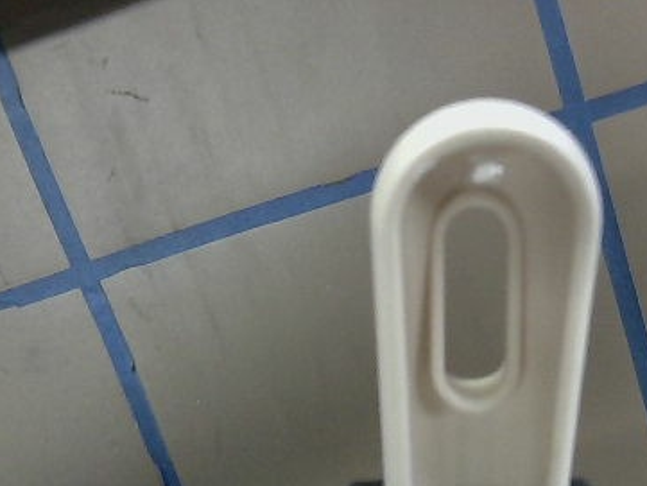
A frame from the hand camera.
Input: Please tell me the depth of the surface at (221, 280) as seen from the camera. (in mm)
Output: Somewhere near 400mm.
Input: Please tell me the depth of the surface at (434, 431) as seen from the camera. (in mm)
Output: Somewhere near 144mm.
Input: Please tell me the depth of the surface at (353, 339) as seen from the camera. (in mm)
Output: Somewhere near 395mm.
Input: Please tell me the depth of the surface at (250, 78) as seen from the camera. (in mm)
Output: Somewhere near 386mm.
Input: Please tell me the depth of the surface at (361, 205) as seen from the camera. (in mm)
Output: Somewhere near 386mm.
